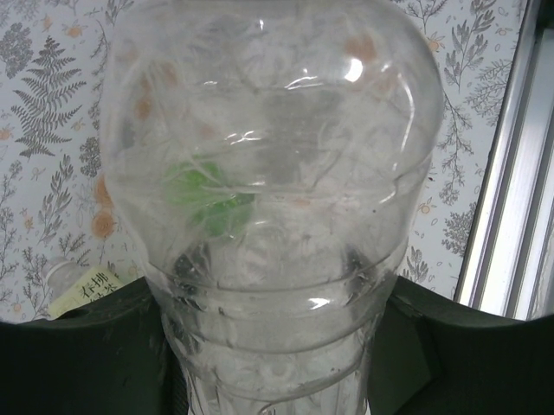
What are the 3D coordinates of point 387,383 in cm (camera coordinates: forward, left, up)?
(9.0, -3.0, -4.7)

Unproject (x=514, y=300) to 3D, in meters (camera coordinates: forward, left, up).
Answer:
(0.308, -0.221, -0.085)

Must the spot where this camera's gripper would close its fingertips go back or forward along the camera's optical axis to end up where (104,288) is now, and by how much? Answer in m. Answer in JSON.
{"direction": "forward", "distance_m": 0.179}

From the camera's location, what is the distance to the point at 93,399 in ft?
0.214

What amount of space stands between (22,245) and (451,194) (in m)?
0.477

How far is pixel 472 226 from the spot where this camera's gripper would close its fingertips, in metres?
0.255

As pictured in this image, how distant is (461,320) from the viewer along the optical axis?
0.068m

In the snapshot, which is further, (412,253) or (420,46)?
(420,46)

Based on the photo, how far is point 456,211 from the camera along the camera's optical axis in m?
0.325

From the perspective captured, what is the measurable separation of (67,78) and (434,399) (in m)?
0.494

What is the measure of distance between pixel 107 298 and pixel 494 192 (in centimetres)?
34.9

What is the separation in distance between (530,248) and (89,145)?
1.566ft

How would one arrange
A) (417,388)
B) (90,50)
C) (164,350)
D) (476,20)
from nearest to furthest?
(417,388) → (164,350) → (476,20) → (90,50)

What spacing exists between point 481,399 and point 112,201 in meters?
0.397

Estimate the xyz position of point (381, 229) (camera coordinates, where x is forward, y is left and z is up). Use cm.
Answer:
(34.2, -10.9, -2.2)

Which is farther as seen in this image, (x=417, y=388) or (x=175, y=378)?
(x=175, y=378)

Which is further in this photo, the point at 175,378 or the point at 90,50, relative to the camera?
the point at 90,50

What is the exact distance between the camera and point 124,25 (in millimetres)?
410

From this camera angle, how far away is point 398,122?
0.353 meters

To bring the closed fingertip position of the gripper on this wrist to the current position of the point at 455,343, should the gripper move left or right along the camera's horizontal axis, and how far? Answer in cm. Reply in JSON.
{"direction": "right", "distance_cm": 2.8}

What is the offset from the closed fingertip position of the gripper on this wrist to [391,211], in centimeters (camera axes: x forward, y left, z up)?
(18.9, -11.6, 1.6)

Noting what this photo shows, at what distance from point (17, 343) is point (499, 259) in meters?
0.365

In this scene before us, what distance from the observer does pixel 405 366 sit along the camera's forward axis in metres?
0.077

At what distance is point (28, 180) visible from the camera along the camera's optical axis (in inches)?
15.99

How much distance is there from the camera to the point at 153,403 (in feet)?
0.288

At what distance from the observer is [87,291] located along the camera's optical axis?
32.4cm

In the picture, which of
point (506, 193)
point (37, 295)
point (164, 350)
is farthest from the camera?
point (37, 295)
